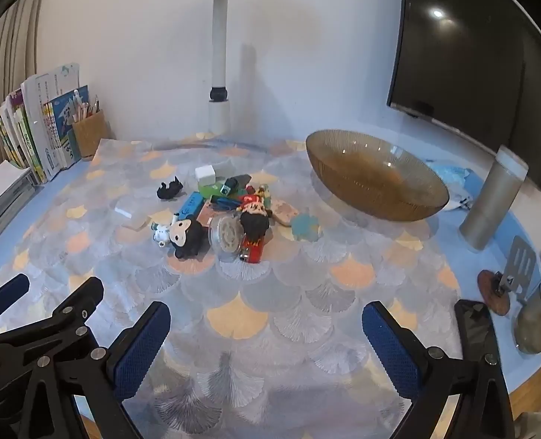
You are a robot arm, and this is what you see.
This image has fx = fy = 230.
Work out how far the surface at (145, 242) is from the camera's viewpoint. Around 26.7 centimeters.
Could you estimate how far the surface at (215, 153) is from the camera? Around 43.0 centimeters.
Check if the surface at (406, 343) is closer to camera than the surface at (355, 413). Yes.
Does the surface at (157, 200) lie farther from the camera than the surface at (220, 422)? Yes.
How far would I have to move to get from the surface at (220, 422) to the surface at (215, 153) in a straight line? Around 42.6 centimeters.
